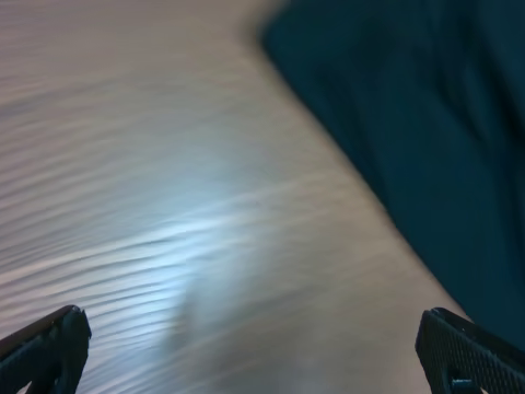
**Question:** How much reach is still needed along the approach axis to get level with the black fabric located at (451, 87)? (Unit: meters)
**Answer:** 0.206 meters

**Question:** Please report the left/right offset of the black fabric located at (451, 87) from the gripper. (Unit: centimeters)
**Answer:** Right by 14.9 centimeters

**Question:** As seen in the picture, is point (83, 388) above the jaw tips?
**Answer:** No

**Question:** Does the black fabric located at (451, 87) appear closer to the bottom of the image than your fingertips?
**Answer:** No

